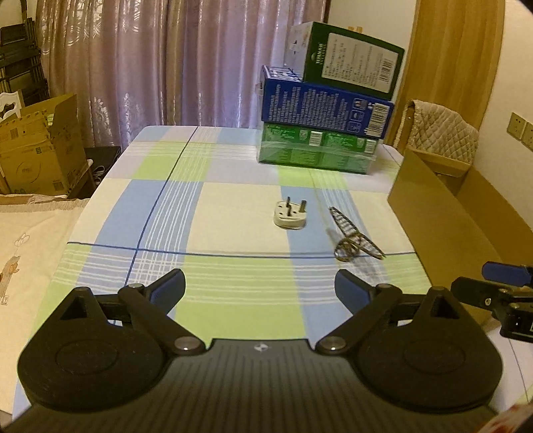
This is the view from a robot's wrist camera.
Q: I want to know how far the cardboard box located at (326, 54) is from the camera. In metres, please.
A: 0.384 metres
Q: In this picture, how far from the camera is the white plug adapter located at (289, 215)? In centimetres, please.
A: 38.1 centimetres
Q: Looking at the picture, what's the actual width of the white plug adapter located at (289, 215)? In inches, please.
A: 2.0 inches
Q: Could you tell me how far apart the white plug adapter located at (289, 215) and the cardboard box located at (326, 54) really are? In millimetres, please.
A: 307 millimetres
